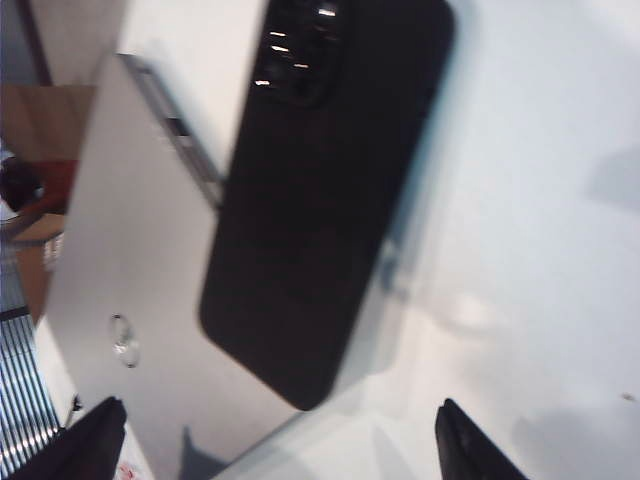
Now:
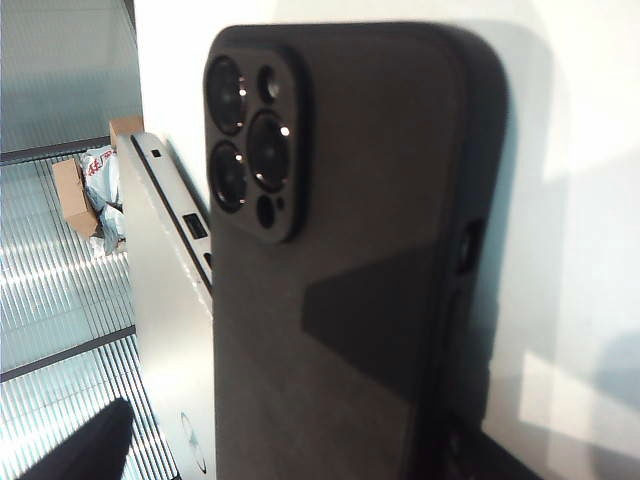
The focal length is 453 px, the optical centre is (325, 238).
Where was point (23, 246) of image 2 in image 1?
out of view
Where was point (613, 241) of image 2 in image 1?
[477, 78]
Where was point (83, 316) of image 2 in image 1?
out of view
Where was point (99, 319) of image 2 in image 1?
out of view
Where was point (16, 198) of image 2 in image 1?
out of view
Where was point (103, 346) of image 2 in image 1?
out of view
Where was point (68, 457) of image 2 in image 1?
on the gripper
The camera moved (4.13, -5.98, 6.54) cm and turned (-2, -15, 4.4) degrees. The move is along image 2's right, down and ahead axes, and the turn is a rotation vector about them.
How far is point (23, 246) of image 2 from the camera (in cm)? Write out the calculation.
Match in image 1: out of view, so can't triangulate
Estimated depth: about 158.0 cm
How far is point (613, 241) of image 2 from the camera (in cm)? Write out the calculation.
Match in image 1: (477, 78)
Lens distortion: small
With the camera's turn undone = (477, 78) rotated by (2, 15, -4.4) degrees = (613, 19)
Shift in y = 19 - 241 = -222 px
Pixels from centre = 19 - 238 = -219 px
Depth = (focal length * move down - pixels from centre * move ahead) / shift = (453 * (-5.98) - (-219) * 6.54) / (-222) = (-2708.94 - (-1432.26)) / (-222) = -1276.68 / (-222) = 5.8 cm
